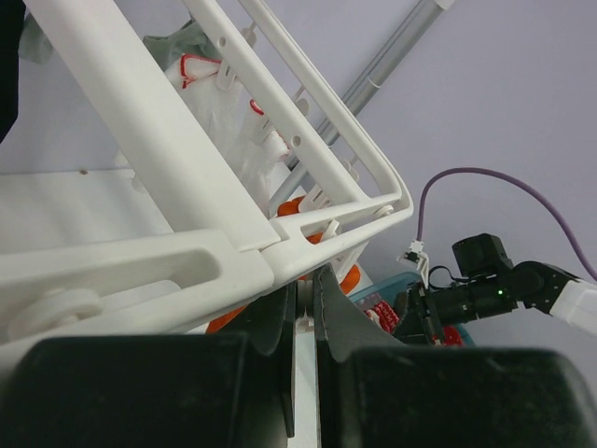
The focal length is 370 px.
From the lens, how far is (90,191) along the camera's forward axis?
21.33 inches

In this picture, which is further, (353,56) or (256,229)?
(353,56)

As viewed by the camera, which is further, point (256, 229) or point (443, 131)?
point (443, 131)

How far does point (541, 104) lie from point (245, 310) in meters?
0.73

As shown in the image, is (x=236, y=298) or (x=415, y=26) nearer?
(x=236, y=298)

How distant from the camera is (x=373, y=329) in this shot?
78mm

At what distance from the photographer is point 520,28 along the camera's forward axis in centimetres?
63.6

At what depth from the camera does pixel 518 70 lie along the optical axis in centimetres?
64.9

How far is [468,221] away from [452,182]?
0.09m

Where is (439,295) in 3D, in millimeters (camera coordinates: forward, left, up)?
(555, -209, -108)

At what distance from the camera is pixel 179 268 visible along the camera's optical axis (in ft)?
0.25

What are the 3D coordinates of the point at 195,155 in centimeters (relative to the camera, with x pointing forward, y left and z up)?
(9.8, 2.9, 1.9)

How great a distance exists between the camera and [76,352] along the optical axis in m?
0.04

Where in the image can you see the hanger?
(159,140)

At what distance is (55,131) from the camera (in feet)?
1.56

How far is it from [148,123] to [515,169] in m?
0.73

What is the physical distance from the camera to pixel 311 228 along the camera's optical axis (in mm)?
123

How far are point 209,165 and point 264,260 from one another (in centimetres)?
3.1
